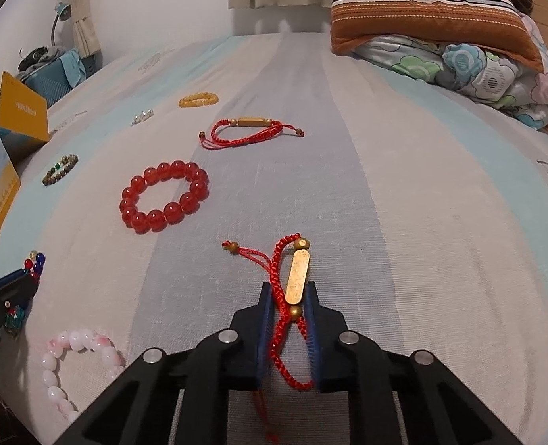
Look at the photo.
In this image, which is closer: the gold bar at (298,275) or the spot at (252,179)?
a. the spot at (252,179) b. the gold bar at (298,275)
-> b.
How far back from the lens is the spot at (292,404)?
a. 3 cm b. 5 cm c. 9 cm
-> c.
Tell me how far into the scene the spot at (274,184) sits, measured from the camera.
a. 27 cm b. 18 cm c. 40 cm d. 12 cm
-> b.
Roughly how far is the gold bar at (298,275) from the spot at (195,75) in the actual scene?
a. 59 cm b. 32 cm
-> a.
Looking at this photo, what's the depth of the spot at (489,269)?
a. 21 cm b. 12 cm
-> b.
Estimate the distance that separates the spot at (489,269) and the spot at (446,351).
a. 13 cm b. 7 cm
-> b.
What's the range from the camera to the spot at (446,351)?
a. 9 cm b. 6 cm c. 4 cm d. 3 cm
-> a.
In this image, which is closer: the spot at (195,75) or the spot at (132,81)?
a. the spot at (195,75) b. the spot at (132,81)
-> a.
